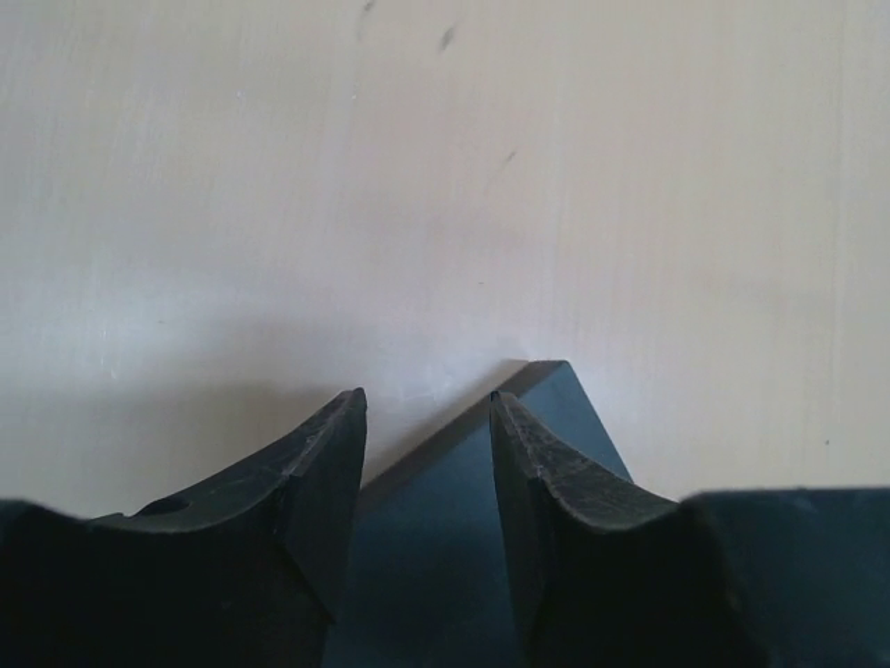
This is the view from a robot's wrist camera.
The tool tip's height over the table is 2in.
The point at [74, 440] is 0in above the table.
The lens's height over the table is 8in.
